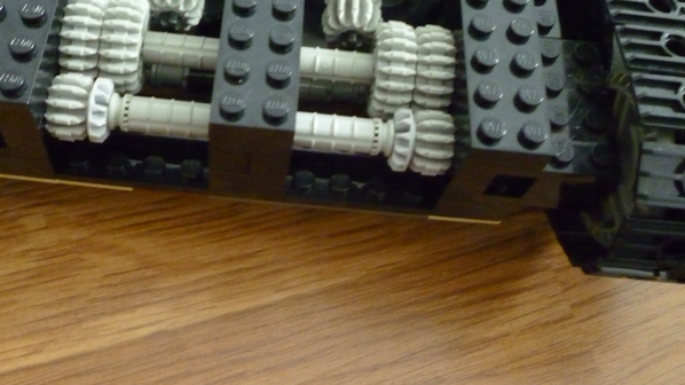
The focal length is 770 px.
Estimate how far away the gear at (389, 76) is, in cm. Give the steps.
Opposite edges: (396, 21), (386, 119)
Real span ≈ 2.1 cm
Apparent span = √((396 - 386)² + (119 - 21)²) = 99 px
Depth = focal length · real span / apparent span = 770 · 2.1 / 99 = 16.3 cm
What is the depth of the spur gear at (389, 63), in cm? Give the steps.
Opposite edges: (396, 21), (386, 119)
Real span ≈ 2.1 cm
Apparent span = √((396 - 386)² + (119 - 21)²) = 99 px
Depth = focal length · real span / apparent span = 770 · 2.1 / 99 = 16.3 cm
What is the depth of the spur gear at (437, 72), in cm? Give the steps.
Opposite edges: (436, 26), (434, 109)
Real span ≈ 1.8 cm
Apparent span = √((436 - 434)² + (109 - 26)²) = 83 px
Depth = focal length · real span / apparent span = 770 · 1.8 / 83 = 16.7 cm
